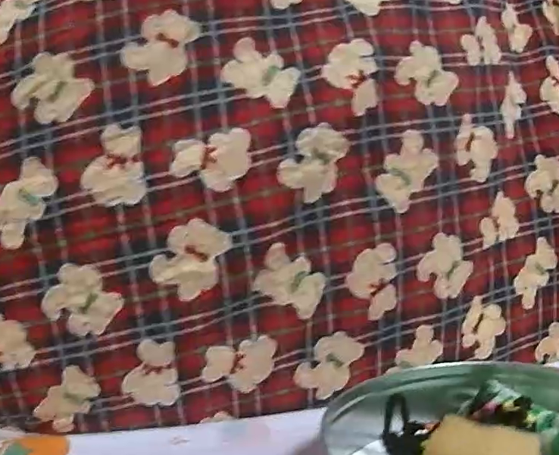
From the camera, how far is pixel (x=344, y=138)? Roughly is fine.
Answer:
18 inches
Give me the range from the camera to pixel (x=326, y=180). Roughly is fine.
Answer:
18 inches
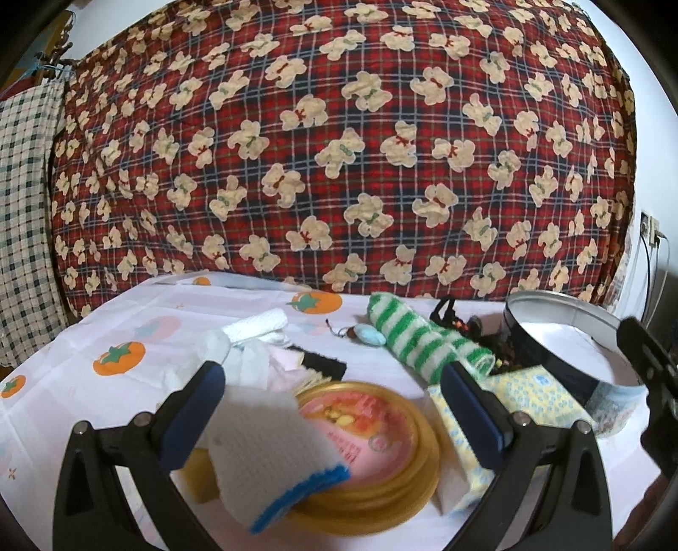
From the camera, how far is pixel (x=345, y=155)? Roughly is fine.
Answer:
14 inches
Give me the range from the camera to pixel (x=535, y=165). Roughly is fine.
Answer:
13 inches
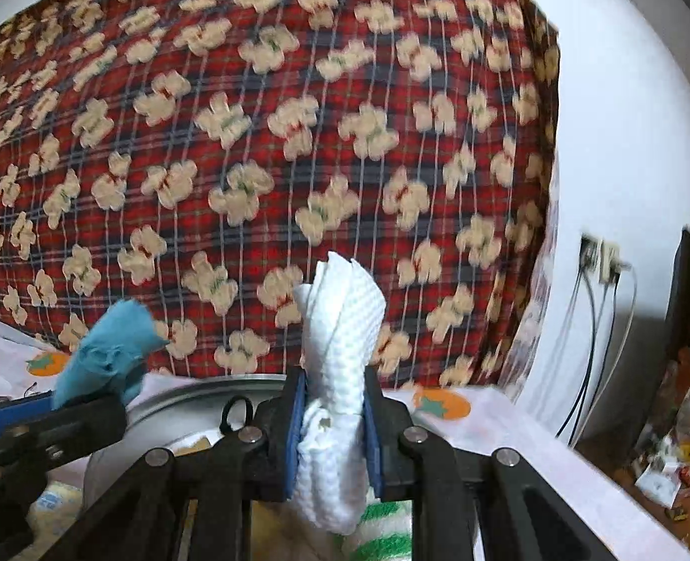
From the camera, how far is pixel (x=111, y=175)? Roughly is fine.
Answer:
12 inches
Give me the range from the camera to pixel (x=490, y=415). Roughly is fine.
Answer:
15 inches
